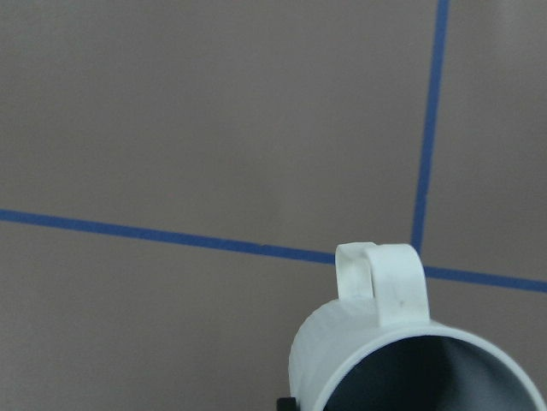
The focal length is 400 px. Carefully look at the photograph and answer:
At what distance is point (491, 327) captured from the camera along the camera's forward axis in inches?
13.03

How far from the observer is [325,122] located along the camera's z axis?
13.03 inches

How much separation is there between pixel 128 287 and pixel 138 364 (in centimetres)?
6.7

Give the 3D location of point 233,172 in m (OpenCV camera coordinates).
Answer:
(-0.034, -0.030, 0.335)

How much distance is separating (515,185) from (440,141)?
71 millimetres

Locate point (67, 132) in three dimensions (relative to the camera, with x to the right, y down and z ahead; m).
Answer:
(-0.175, -0.064, 0.338)

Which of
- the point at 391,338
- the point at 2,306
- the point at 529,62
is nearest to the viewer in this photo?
the point at 391,338

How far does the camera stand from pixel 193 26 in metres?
0.332

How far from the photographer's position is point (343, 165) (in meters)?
0.332

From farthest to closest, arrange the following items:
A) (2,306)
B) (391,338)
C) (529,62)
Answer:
1. (2,306)
2. (529,62)
3. (391,338)

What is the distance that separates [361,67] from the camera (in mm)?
329

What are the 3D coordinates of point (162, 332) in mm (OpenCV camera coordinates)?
(-95, 107, 341)

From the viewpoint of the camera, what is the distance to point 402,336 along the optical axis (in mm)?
134

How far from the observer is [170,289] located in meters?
0.340

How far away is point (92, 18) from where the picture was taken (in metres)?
0.335

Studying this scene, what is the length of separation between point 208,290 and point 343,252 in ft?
0.593

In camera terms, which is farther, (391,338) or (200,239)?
(200,239)

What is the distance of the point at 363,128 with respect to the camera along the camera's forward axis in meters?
0.330

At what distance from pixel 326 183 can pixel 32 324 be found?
28.2 cm

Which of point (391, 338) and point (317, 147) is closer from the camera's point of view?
point (391, 338)

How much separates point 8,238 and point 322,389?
0.326 m

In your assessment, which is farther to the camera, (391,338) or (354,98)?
(354,98)

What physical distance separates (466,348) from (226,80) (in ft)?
0.857
